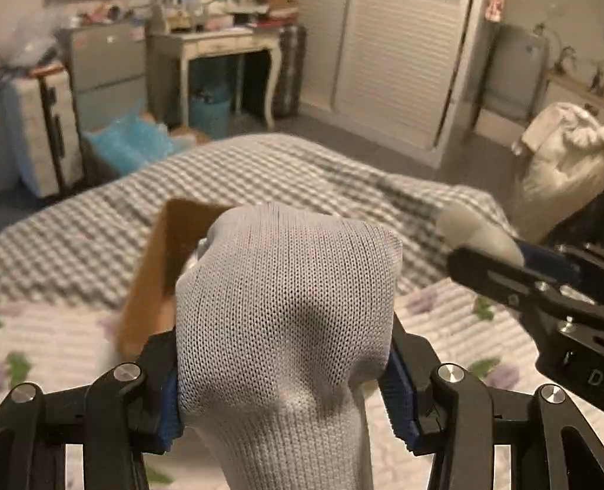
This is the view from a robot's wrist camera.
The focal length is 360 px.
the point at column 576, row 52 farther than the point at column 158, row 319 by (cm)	186
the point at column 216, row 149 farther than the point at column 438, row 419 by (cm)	57
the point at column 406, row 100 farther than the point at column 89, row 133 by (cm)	76
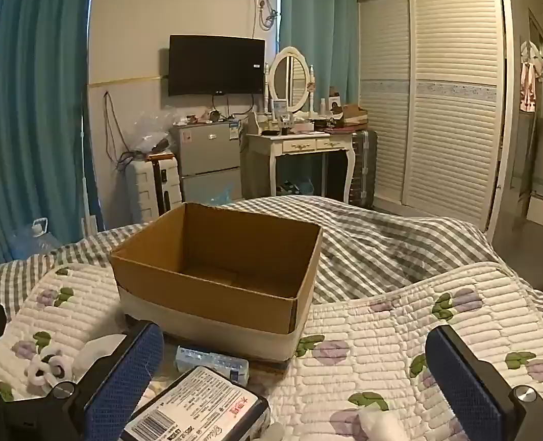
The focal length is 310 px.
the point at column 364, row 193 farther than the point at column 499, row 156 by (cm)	87
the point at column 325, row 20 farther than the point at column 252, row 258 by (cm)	180
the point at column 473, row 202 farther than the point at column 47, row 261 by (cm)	144
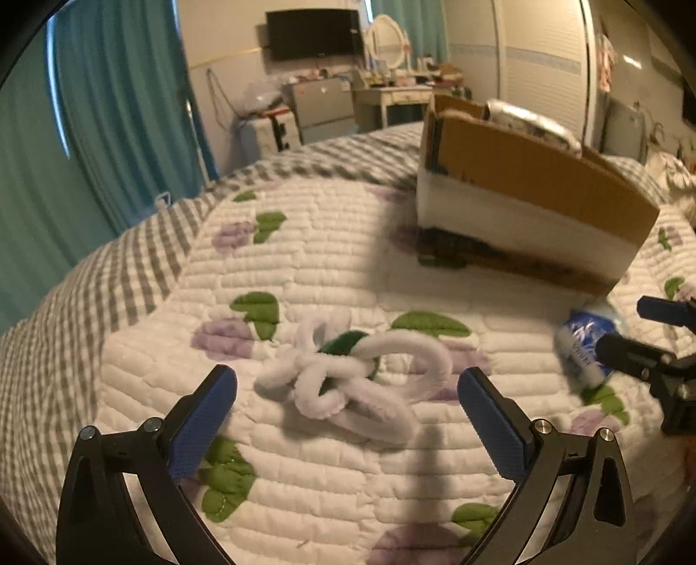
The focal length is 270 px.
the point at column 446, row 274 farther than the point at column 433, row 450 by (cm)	8
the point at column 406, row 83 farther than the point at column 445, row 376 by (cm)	142
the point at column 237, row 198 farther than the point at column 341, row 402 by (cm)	16
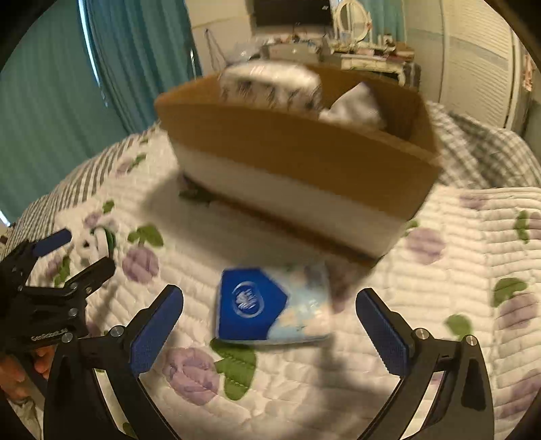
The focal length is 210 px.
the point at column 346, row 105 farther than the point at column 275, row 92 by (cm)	8
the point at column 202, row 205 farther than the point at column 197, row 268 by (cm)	4
